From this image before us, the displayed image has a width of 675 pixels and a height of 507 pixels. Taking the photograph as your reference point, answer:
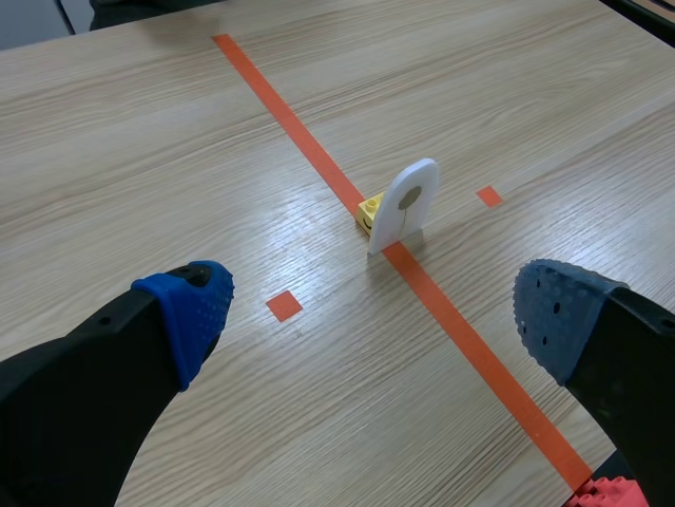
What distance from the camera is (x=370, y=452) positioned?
261 mm

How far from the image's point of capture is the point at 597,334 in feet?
0.29

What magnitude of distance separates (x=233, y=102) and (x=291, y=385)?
286 millimetres

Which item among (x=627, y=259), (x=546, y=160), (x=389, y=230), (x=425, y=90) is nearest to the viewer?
(x=389, y=230)

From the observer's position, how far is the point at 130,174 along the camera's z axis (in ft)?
1.16

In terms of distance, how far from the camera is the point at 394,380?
286 millimetres

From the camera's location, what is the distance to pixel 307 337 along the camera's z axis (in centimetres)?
29.6

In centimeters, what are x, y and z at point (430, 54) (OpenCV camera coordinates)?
(10.7, -24.8, 49.2)

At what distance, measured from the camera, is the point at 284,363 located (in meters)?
0.28

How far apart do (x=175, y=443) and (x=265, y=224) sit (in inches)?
6.78

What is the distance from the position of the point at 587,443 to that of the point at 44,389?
319 millimetres

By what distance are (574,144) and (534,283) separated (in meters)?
0.40

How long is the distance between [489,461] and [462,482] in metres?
0.02

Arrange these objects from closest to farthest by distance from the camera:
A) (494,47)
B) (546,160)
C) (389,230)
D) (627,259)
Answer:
(389,230)
(627,259)
(546,160)
(494,47)

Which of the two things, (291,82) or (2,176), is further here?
(291,82)

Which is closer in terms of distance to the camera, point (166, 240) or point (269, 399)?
point (269, 399)

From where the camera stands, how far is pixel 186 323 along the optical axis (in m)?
0.10

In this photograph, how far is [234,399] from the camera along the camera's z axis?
26.9cm

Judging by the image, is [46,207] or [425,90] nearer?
[46,207]

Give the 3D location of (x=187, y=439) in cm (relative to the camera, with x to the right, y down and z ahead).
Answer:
(-9.5, 11.0, 25.4)

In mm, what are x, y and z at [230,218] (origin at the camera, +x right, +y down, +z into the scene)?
(-91, -36, 341)

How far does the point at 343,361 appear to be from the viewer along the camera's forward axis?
290 mm

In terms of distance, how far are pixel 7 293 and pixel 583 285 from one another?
352 millimetres
